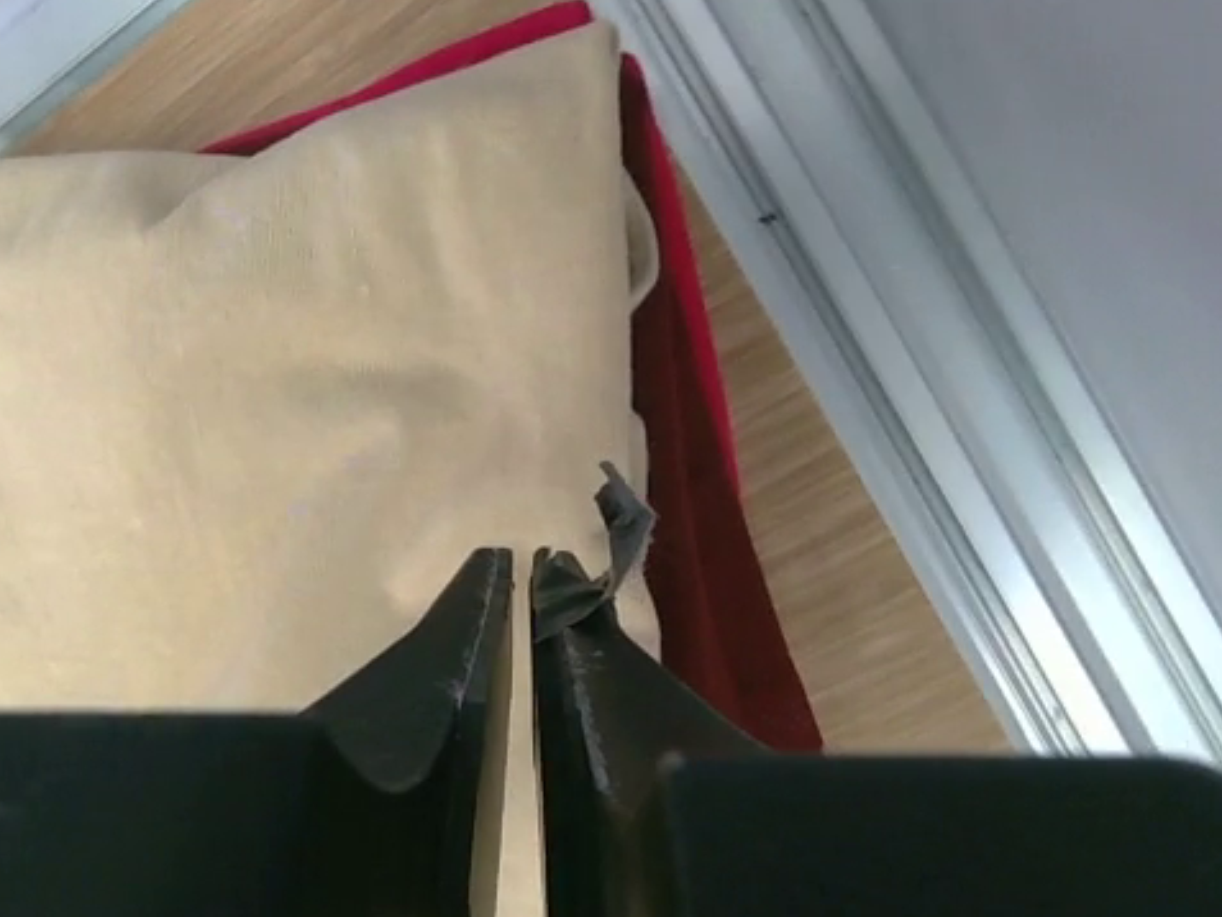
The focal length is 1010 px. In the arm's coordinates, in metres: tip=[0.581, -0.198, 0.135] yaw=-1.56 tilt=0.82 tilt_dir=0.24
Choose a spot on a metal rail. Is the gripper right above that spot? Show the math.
Metal rail: at (867, 300)
Where the gripper would land: (574, 529)
Offset right in the picture ≈ 0.059 m
Offset up in the picture ≈ 0.048 m
Picture right, in the arm's axes = (cos(yaw), sin(yaw)) = (cos(-1.56), sin(-1.56)) = (0.011, -1.000)
Picture up, in the arm's axes = (-sin(yaw), cos(yaw)) = (1.000, 0.011)
Move = offset right × picture right + offset up × picture up = 0.059 × (0.011, -1.000) + 0.048 × (1.000, 0.011) = (0.049, -0.058) m
Goal = tip + move = (0.581, -0.198) + (0.049, -0.058) = (0.630, -0.256) m
Length of the move = √(0.049² + (-0.058)²) = 0.076 m
Lined up (within 0.02 m)? 0.076 ≥ 0.02, so no
